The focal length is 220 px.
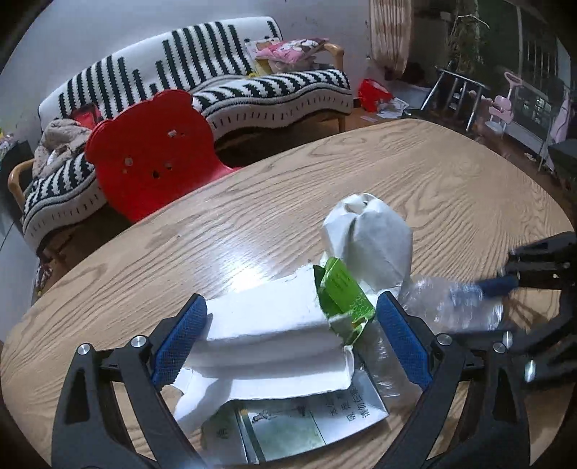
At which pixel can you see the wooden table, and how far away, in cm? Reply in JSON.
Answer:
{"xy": [450, 172], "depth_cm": 26.6}

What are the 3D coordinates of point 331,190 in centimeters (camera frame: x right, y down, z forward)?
(4.7, -4.9, 24.5)

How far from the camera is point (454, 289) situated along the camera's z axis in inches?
5.34

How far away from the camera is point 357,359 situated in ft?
0.326

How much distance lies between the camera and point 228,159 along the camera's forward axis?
2.590 ft

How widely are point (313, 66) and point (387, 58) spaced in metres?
1.414

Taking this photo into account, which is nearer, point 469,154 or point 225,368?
point 225,368

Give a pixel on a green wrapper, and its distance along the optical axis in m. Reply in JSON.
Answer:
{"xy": [343, 299], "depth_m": 0.096}

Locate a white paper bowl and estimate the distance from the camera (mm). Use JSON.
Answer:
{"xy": [371, 242], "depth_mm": 116}

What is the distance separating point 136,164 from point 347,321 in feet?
1.819

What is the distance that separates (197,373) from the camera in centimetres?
10.4

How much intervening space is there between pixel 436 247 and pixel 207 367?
8.23 inches

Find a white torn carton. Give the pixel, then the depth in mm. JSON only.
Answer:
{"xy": [267, 335], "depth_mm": 84}

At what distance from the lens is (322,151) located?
31.6 cm

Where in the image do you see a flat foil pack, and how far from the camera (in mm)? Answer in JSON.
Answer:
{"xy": [306, 422], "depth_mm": 82}

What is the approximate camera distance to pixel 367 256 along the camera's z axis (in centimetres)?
11.6

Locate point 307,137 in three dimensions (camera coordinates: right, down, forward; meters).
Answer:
(0.081, -0.453, 0.965)

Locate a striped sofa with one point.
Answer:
[216, 83]

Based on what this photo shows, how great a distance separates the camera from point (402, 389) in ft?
0.297

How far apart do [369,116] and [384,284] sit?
208.8cm

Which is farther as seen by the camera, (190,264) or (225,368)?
(190,264)

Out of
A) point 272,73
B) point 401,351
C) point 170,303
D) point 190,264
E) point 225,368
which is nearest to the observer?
point 401,351

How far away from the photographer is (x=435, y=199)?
8.83 inches
